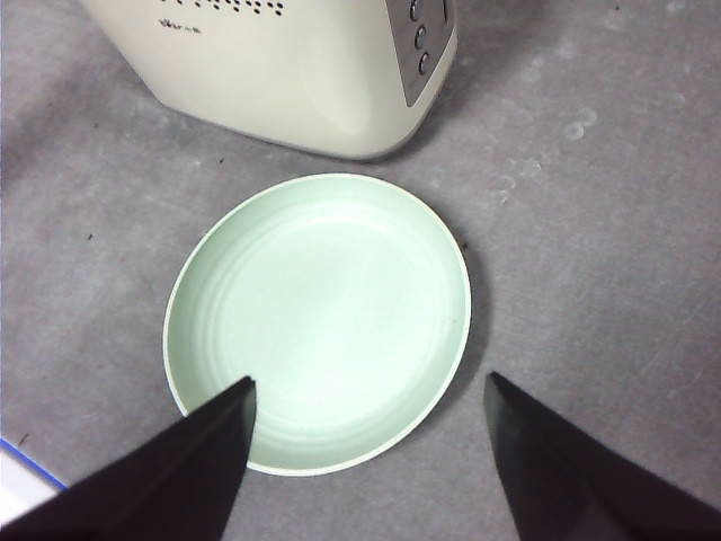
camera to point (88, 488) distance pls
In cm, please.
Along the camera's viewing axis, point (88, 488) is 7.6 centimeters out.
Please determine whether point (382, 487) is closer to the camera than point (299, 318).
yes
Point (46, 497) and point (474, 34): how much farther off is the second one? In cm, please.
The depth of point (474, 34) minus the depth of point (46, 497) comes out to 10.0 centimeters.
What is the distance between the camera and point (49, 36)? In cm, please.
Point (49, 36) lies at roughly 54.7 centimeters from the camera.
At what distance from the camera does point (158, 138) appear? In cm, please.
The estimated depth of point (158, 138) from the camera is 44.6 centimeters.
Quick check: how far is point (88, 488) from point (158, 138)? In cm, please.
The real-world distance between point (88, 488) and point (158, 138) is approximately 42.3 centimeters.
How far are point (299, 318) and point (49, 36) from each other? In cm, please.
The direct distance between point (299, 318) and point (49, 36) works out to 45.9 centimeters.
